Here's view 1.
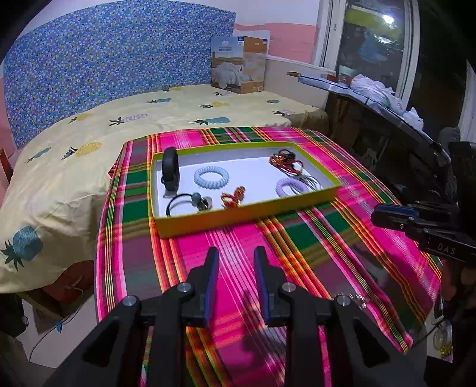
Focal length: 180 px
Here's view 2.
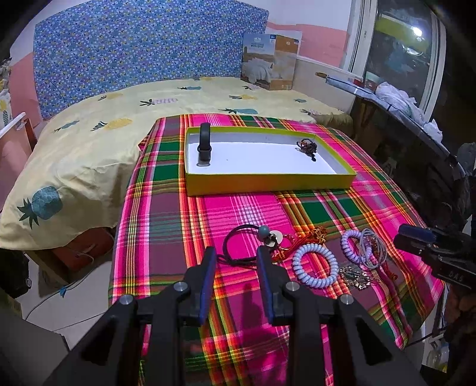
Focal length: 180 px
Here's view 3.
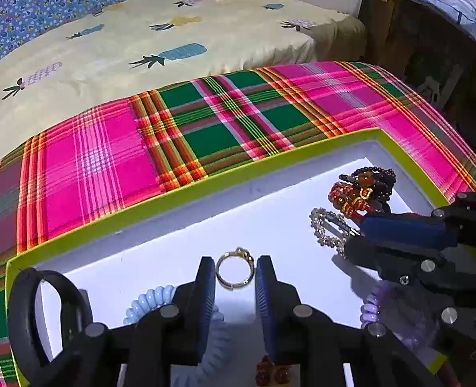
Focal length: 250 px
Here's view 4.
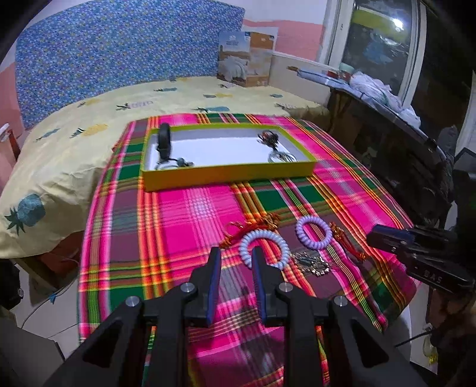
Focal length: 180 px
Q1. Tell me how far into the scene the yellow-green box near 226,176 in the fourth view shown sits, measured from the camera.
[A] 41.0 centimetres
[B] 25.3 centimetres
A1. [B] 25.3 centimetres

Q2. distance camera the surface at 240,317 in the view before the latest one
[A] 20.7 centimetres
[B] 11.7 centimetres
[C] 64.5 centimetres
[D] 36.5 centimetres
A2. [B] 11.7 centimetres

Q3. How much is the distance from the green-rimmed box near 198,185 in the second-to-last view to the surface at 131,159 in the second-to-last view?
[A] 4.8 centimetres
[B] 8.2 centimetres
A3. [B] 8.2 centimetres

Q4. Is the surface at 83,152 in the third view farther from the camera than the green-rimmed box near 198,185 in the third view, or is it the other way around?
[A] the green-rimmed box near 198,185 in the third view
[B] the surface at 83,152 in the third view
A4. [B] the surface at 83,152 in the third view

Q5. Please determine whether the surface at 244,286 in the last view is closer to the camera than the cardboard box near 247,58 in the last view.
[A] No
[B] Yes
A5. [B] Yes

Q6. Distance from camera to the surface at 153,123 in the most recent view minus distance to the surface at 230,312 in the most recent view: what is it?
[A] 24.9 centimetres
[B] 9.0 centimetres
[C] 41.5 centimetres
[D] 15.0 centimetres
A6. [A] 24.9 centimetres

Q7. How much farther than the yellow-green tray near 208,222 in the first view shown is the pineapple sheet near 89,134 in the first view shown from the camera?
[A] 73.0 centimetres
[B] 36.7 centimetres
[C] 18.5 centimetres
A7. [B] 36.7 centimetres

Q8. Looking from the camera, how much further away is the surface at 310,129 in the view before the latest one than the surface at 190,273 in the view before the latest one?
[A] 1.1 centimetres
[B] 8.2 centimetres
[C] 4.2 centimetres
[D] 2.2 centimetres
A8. [B] 8.2 centimetres

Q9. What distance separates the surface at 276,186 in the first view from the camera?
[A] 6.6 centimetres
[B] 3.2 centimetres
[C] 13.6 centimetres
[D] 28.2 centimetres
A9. [D] 28.2 centimetres

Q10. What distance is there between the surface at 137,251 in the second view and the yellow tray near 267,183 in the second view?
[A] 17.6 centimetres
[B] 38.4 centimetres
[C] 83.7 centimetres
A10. [A] 17.6 centimetres

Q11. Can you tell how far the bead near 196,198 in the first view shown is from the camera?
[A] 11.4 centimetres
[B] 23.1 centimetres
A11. [B] 23.1 centimetres

